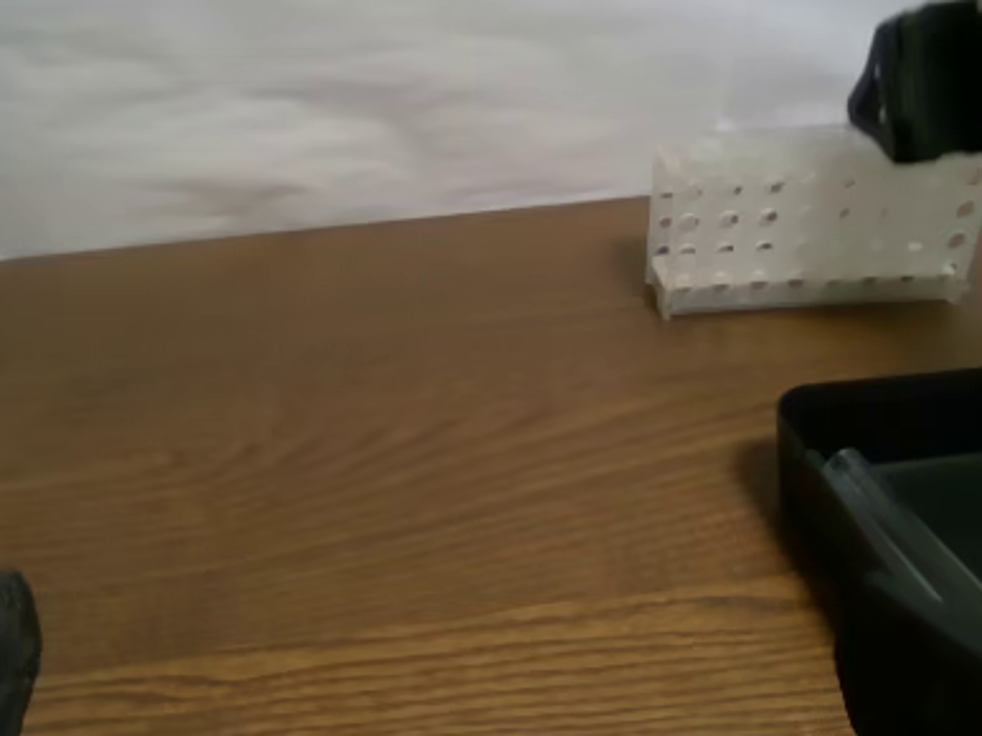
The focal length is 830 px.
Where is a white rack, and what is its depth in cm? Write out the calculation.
Position in the image: (795, 224)
Endpoints: (816, 130), (827, 302)
Span in the image = sqrt((827 - 816)**2 + (302 - 130)**2) = 172 px
Actual span ~ 10.1 cm
Depth = focal length * actual span / span in the image = 830 * 10.1 / 172 = 48.7 cm
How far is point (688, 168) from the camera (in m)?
0.451
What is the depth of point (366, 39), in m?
0.572
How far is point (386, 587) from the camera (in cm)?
32.4
